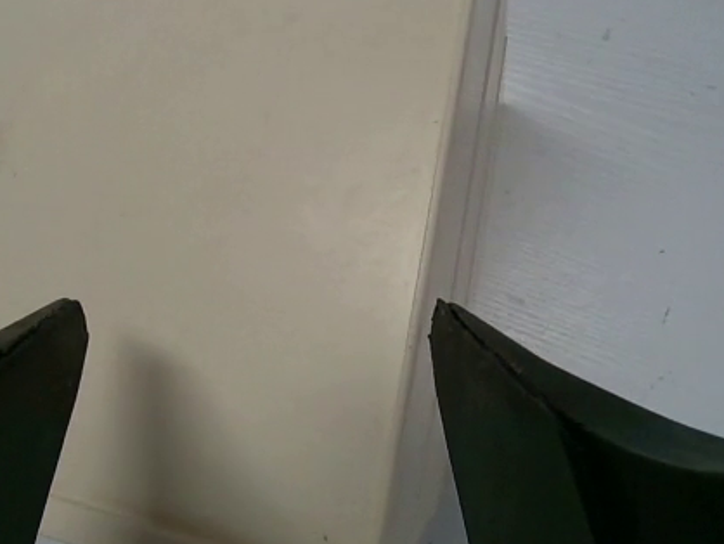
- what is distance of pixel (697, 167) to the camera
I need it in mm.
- 382 millimetres
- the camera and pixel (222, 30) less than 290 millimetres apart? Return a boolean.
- true
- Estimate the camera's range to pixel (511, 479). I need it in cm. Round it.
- 10 centimetres
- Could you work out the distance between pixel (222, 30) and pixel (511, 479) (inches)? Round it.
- 5 inches
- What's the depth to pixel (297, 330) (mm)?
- 159 millimetres
